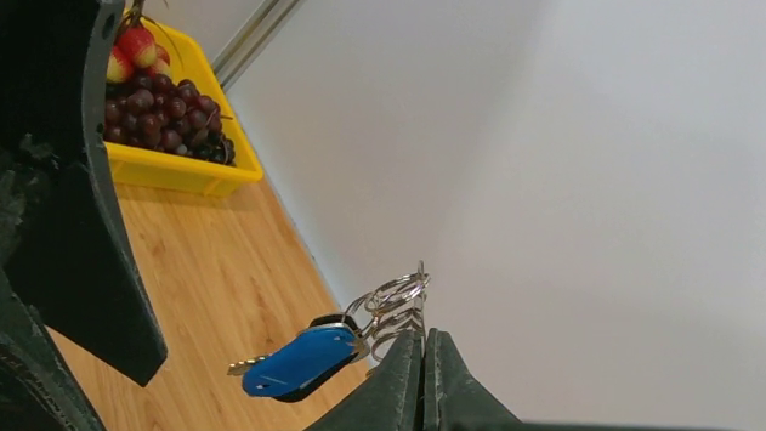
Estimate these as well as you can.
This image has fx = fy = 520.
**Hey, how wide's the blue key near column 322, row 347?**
1.6 centimeters.

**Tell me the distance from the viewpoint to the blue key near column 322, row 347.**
18.2 centimeters.

